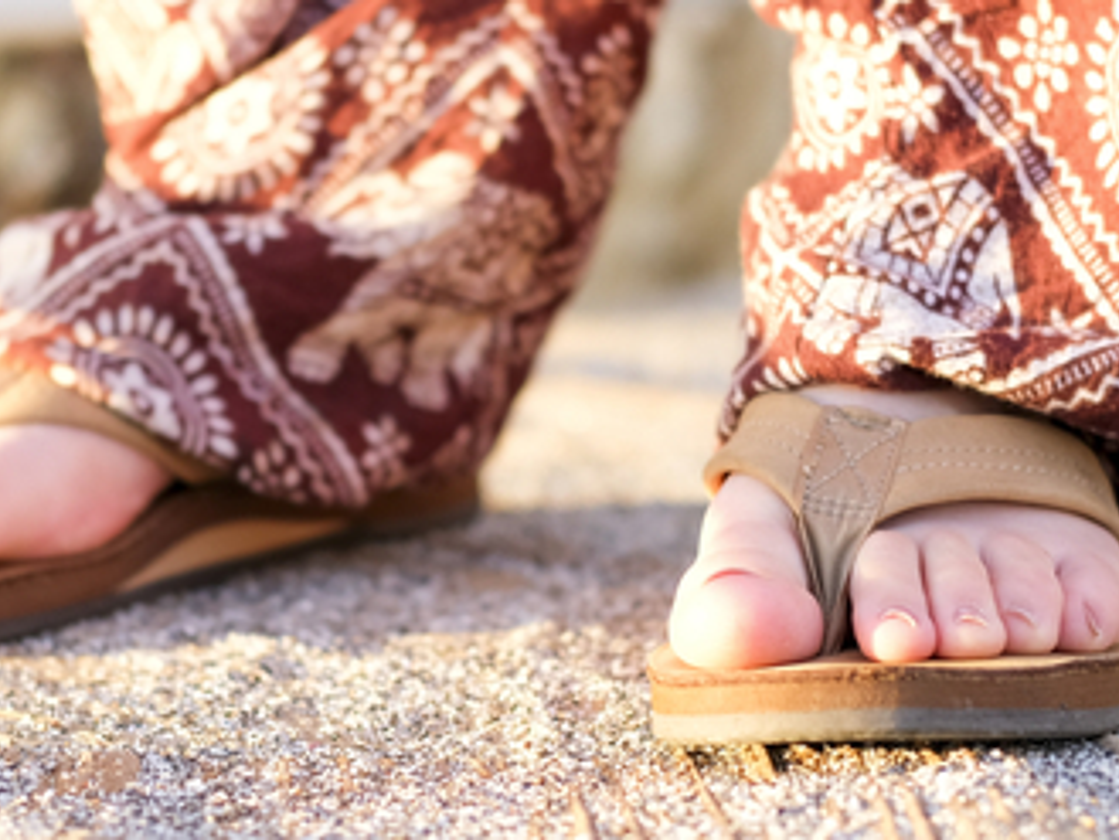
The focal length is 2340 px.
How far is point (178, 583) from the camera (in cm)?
65.2
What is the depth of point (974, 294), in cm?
54.2
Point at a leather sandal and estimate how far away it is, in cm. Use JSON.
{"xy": [35, 583], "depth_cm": 60.5}
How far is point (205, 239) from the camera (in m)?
0.647
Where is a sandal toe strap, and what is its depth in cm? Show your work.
Pixel: (899, 477)
Opposite edges: (709, 481), (1103, 474)
Size in the image = √((1103 − 709)² + (481 − 474)²) = 394 px
Real size ≈ 9.1 cm
Depth = focal length × real size / size in the image = 2340 × 9.1 / 394 = 54.0 cm
